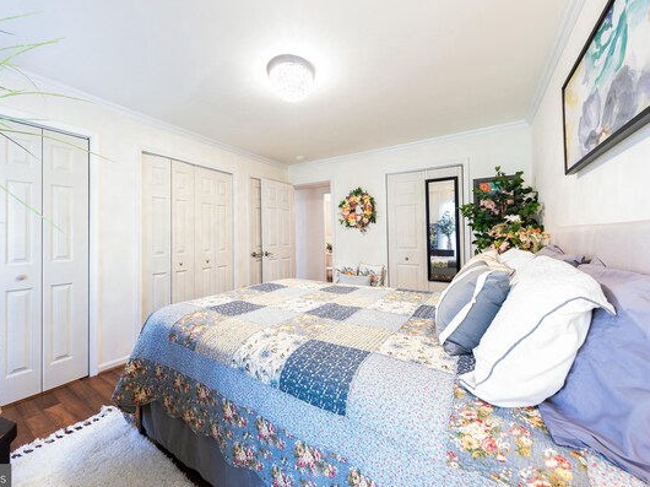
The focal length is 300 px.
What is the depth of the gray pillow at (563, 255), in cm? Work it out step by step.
Opposite edges: (541, 248), (584, 262)
True size ≈ 21.1 cm
Size in the image = sqrt((584 - 541)^2 + (262 - 248)^2) = 45 px
Distance = focal length * true size / size in the image = 300 * 21.1 / 45 = 140.7 cm
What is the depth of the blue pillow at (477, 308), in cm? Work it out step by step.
Opposite edges: (501, 268), (449, 355)
True size ≈ 38.8 cm
Size in the image = sqrt((501 - 449)^2 + (355 - 268)^2) = 101 px
Distance = focal length * true size / size in the image = 300 * 38.8 / 101 = 115.2 cm
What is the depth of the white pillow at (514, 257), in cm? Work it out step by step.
Opposite edges: (498, 257), (534, 257)
True size ≈ 20.6 cm
Size in the image = 534 - 498 = 36 px
Distance = focal length * true size / size in the image = 300 * 20.6 / 36 = 171.7 cm
